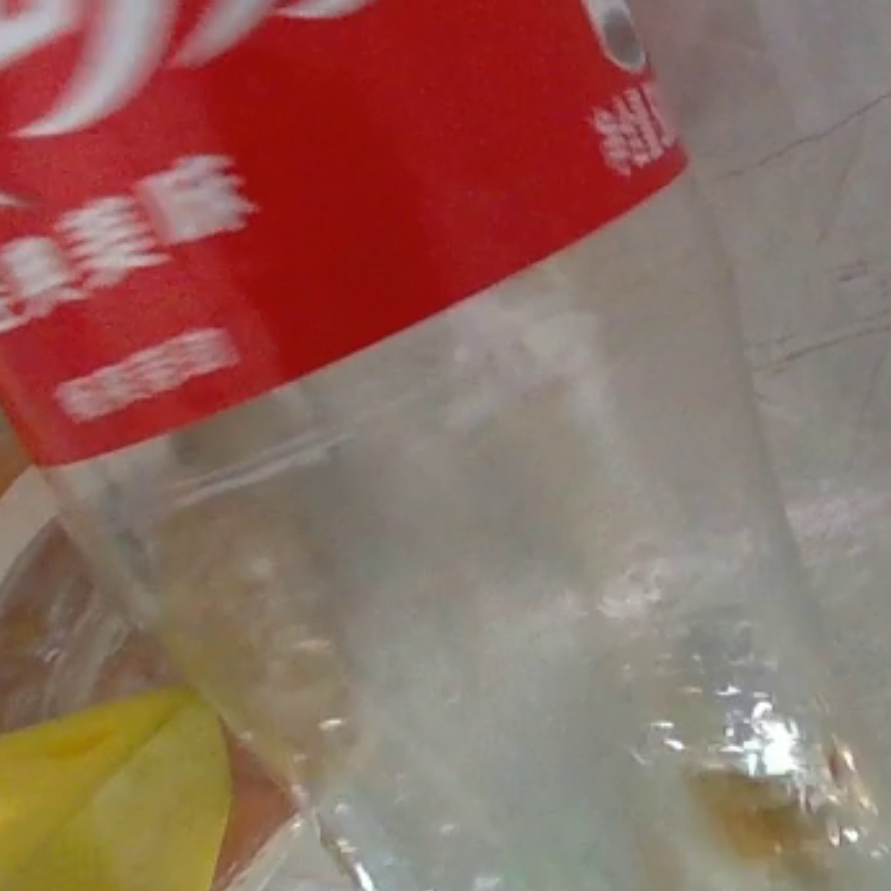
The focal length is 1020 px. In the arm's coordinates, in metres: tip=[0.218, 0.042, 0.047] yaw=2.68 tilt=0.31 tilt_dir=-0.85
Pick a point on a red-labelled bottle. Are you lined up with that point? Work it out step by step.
Red-labelled bottle: pixel (254, 68)
Spot straight below the gripper: (667, 561)
Offset right in the image: about -0.019 m
Offset up in the image: about 0.060 m
Image right, in the arm's axes = (cos(yaw), sin(yaw)) = (cos(2.68), sin(2.68)) = (-0.895, 0.445)
Image up, in the arm's axes = (-sin(yaw), cos(yaw)) = (-0.445, -0.895)
Move = offset right * image right + offset up * image up = -0.019 * (-0.895, 0.445) + 0.060 * (-0.445, -0.895) = (-0.010, -0.062) m
New position = tip + move = (0.218, 0.042) + (-0.010, -0.062) = (0.208, -0.020) m
Distance to move = sqrt((-0.010)^2 + (-0.062)^2) = 0.063 m
Lined up (within 0.02 m)? 0.063 >= 0.02, so no
